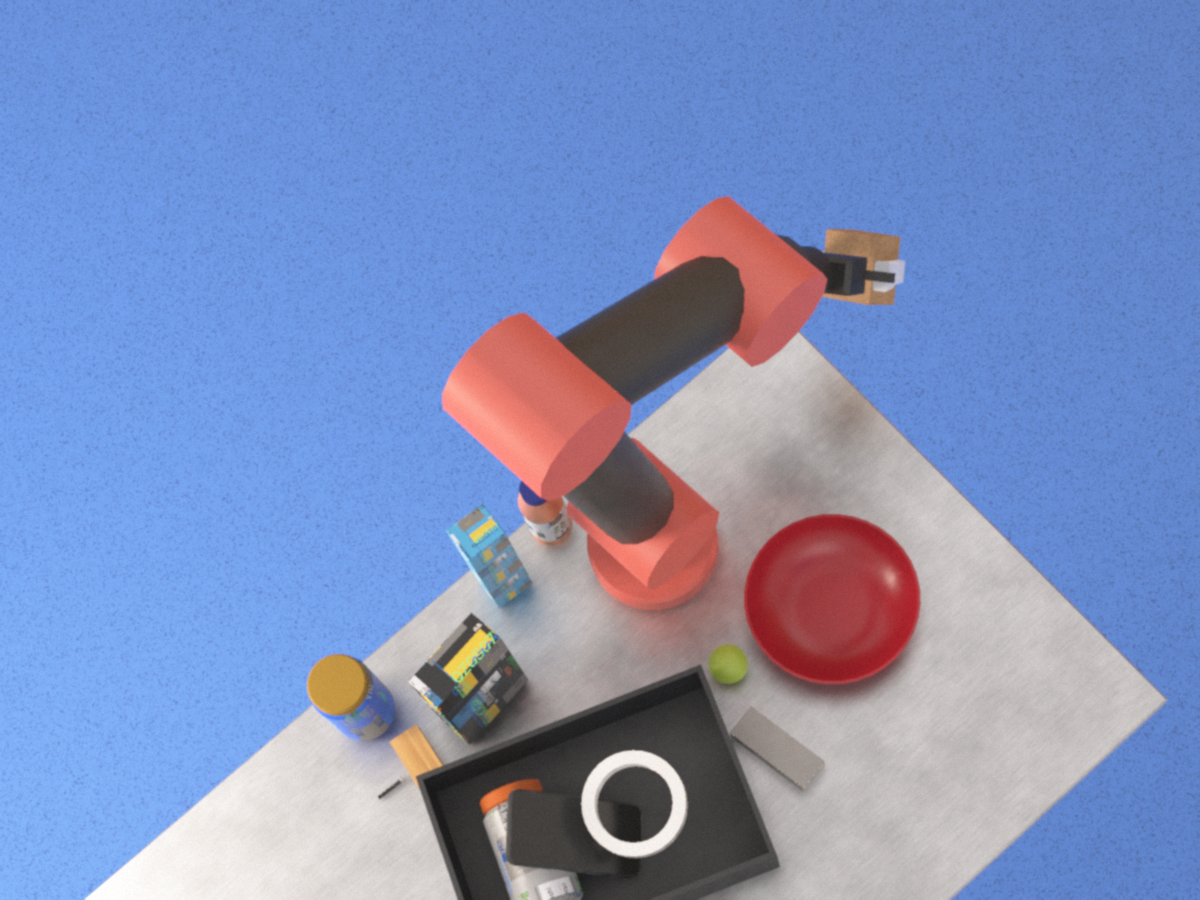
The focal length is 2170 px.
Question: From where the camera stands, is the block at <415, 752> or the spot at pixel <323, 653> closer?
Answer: The block at <415, 752>.

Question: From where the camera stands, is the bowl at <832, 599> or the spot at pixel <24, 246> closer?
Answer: The bowl at <832, 599>.

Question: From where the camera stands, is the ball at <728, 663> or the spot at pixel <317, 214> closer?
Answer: The ball at <728, 663>.

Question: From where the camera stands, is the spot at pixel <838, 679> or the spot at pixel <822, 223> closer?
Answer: The spot at pixel <838, 679>.

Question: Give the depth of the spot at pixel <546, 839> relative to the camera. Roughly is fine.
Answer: 2.1 m.

